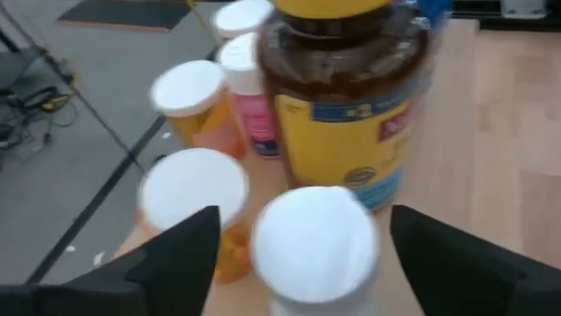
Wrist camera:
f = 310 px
Work out how far the white-capped bottle at column 312, row 246 is from the surface at column 175, row 230. In meters, please. No need to be exact.
Answer: ~0.04m
How far off is the surface at column 461, row 24 from whoever took this picture? In meters, please. No need to be exact.
Answer: ~0.29m
Based on this photo, what's the distance between the surface at column 371, row 274 and the surface at column 51, row 50? In meters, please. No need to be exact.
Answer: ~3.33m
Tell me the distance from the viewpoint to the white-capped bottle at column 312, row 246. In meters, please. No need to be exact.
Answer: ~0.09m
Which is closer: the surface at column 167, row 45, the surface at column 371, row 274?
Answer: the surface at column 371, row 274
The surface at column 325, row 19 vs the surface at column 55, row 55: is the first one nearer the camera?
Answer: yes
